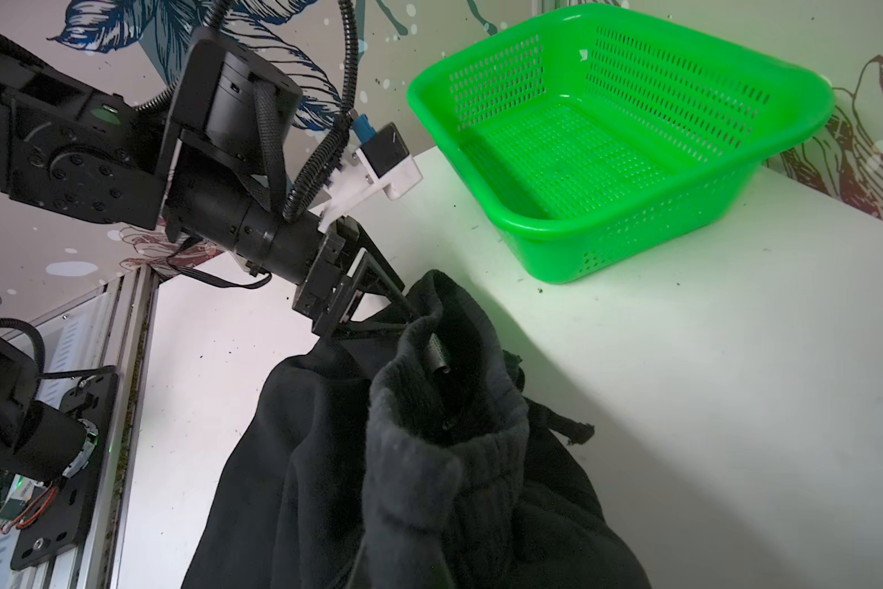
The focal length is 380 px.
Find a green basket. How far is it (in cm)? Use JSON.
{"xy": [606, 123], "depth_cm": 48.2}
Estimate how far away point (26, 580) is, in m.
0.347
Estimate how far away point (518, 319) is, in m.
0.358
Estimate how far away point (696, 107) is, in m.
0.377
